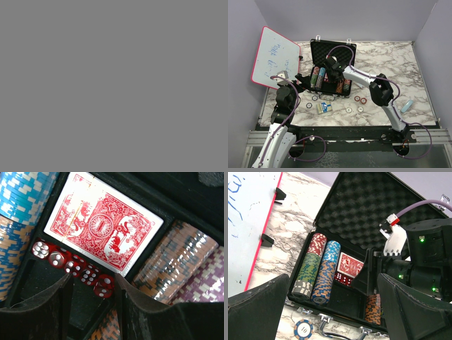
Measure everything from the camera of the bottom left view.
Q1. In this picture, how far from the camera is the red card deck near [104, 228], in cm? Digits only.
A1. 13.8

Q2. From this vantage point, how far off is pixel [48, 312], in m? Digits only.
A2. 0.075

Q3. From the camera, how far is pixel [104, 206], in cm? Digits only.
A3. 13.3

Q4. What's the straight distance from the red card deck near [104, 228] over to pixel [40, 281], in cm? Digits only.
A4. 10.2

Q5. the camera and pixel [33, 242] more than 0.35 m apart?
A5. no

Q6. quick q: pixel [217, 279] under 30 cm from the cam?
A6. yes

